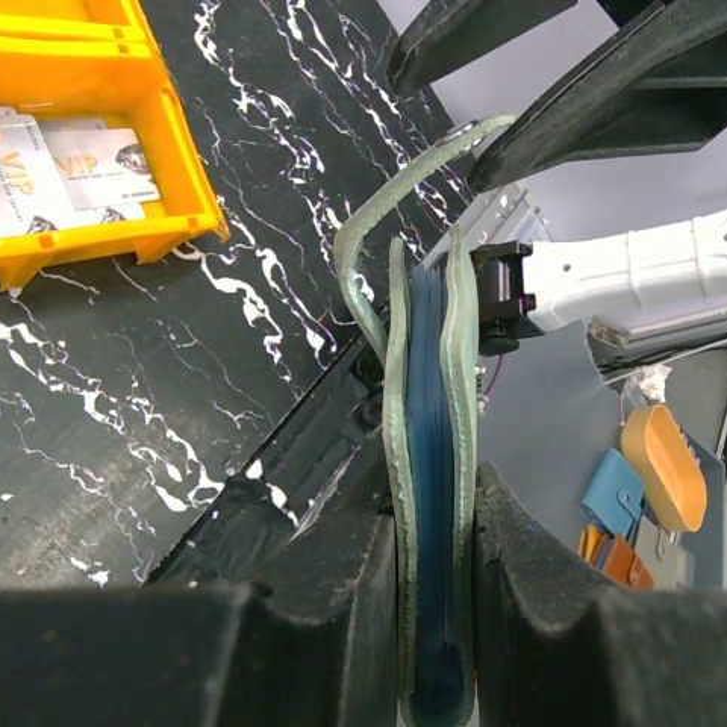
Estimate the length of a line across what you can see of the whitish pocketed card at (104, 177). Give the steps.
Physical size ≈ 5.6 cm
Edge pixels: (97, 130), (109, 206)
Size in the image = √((109 - 97)² + (206 - 130)²) = 77 px
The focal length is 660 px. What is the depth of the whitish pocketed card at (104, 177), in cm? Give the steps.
Distance = focal length · physical size / size in the image = 660 · 5.6 / 77 = 48.0 cm
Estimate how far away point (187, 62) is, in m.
0.520
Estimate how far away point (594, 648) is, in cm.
3.3
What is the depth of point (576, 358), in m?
0.857
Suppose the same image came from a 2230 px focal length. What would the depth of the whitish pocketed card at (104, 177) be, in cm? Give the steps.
Distance = focal length · physical size / size in the image = 2230 · 5.6 / 77 = 162.2 cm
